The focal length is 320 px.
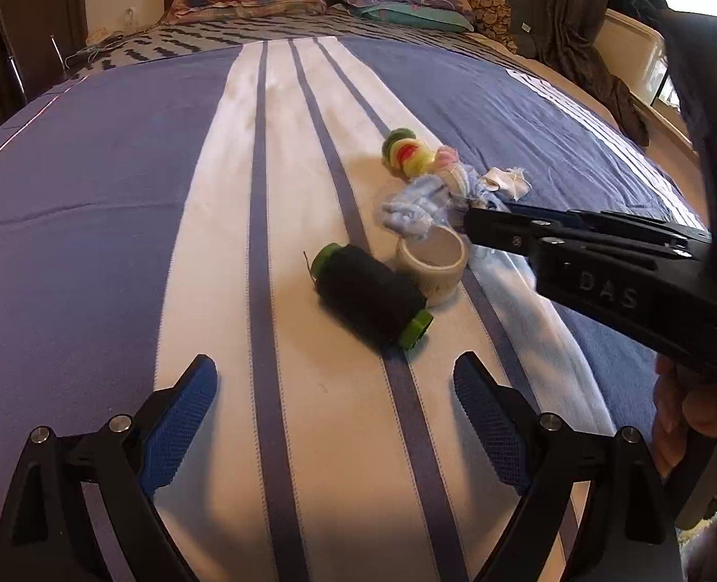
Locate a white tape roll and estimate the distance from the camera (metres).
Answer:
[433,260], 0.137 metres

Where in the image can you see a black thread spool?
(369, 294)

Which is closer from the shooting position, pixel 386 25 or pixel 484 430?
pixel 484 430

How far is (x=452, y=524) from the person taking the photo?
0.091m

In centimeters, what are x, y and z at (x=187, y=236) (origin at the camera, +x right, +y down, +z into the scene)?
(-9.4, -2.9, 15.7)

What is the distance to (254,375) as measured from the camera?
0.390ft

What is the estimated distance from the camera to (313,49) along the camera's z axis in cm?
45.5

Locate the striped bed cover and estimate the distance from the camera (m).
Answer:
(76, 246), 0.141 m

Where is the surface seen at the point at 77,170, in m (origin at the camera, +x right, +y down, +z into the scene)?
(-0.247, -0.103, 0.187)

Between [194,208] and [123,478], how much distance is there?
16.2 cm

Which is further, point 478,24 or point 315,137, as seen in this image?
point 478,24

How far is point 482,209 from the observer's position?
143 millimetres

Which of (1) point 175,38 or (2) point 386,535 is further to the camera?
(1) point 175,38

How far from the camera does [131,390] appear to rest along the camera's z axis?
10.4 centimetres

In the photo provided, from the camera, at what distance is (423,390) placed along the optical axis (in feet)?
0.407

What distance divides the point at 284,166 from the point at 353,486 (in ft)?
0.643

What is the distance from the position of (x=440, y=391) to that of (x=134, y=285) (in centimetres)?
15.2

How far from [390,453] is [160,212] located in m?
0.181

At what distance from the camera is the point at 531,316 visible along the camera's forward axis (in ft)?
0.498

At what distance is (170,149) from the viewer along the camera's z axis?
21.2 centimetres
